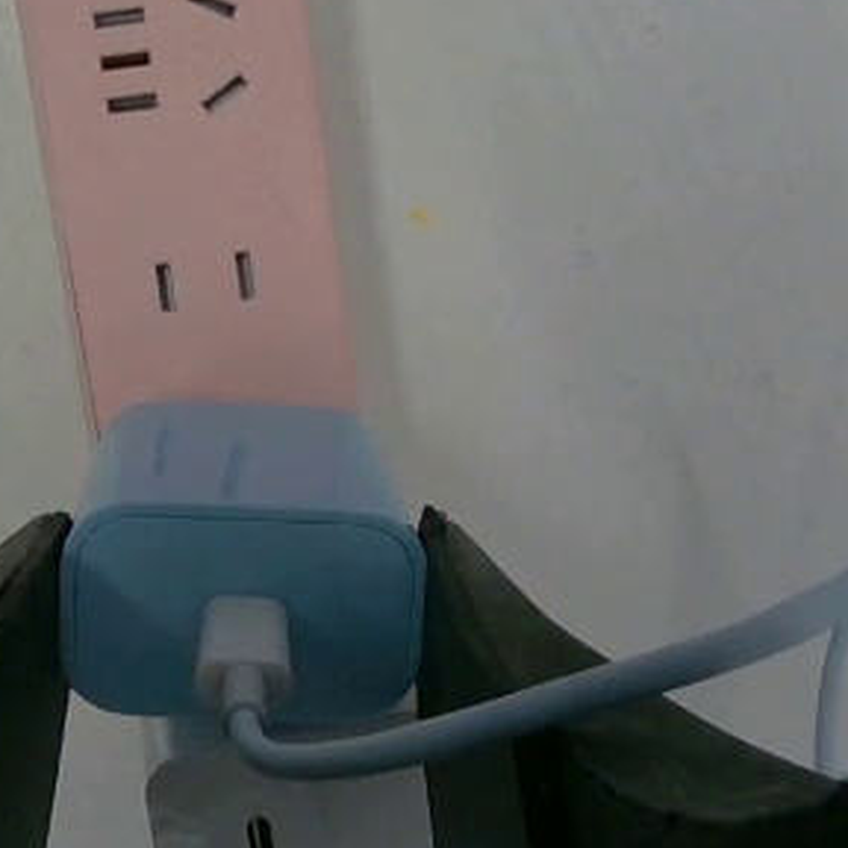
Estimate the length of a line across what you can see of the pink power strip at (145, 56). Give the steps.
Real span ≈ 4.3 cm
Opposite edges: (30, 71), (308, 35)
Span in pixels = √((308 − 30)² + (71 − 35)²) = 280 px
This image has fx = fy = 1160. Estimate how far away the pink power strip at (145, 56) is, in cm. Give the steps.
Depth = focal length × real span / span in pixels = 1160 × 4.3 / 280 = 17.8 cm
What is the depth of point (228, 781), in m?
0.139
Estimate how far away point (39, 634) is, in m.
0.123
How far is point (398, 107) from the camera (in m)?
0.209
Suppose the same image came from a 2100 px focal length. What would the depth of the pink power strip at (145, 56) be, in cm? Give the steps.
Depth = focal length × real span / span in pixels = 2100 × 4.3 / 280 = 32.2 cm
